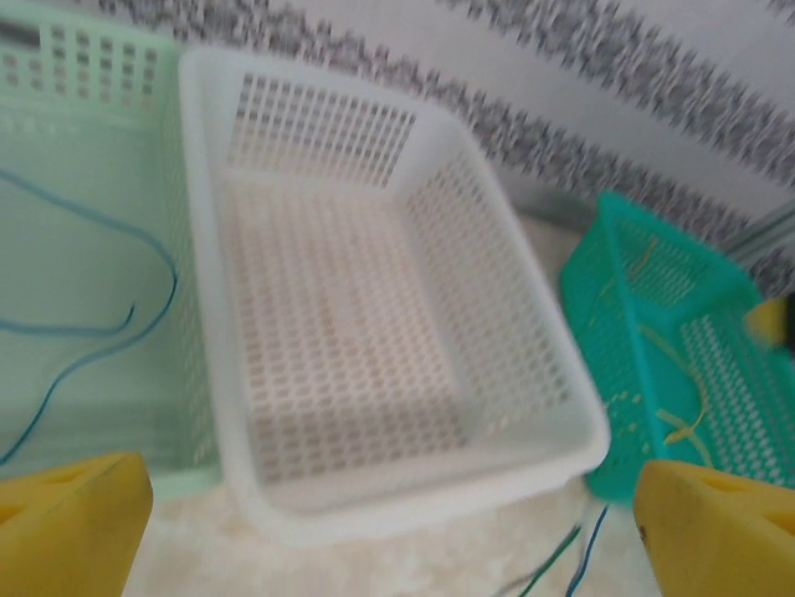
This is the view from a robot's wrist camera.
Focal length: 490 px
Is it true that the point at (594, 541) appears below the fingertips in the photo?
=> Yes.
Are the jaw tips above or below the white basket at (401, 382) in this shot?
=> Below.
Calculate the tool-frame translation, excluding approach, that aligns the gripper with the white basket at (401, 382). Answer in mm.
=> 8 mm to the right, 163 mm down.
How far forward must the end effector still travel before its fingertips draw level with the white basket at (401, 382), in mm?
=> About 263 mm.
